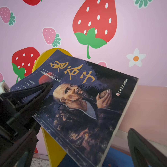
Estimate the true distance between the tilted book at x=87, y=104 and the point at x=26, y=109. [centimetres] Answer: ~8.7 cm
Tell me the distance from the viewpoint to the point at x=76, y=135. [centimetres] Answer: ~11.7 cm
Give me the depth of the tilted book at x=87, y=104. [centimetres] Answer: ~14.3 cm
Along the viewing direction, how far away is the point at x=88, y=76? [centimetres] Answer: ~18.0 cm
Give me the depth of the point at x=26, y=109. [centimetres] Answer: ~12.9 cm
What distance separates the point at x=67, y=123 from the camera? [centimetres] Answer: ~12.7 cm
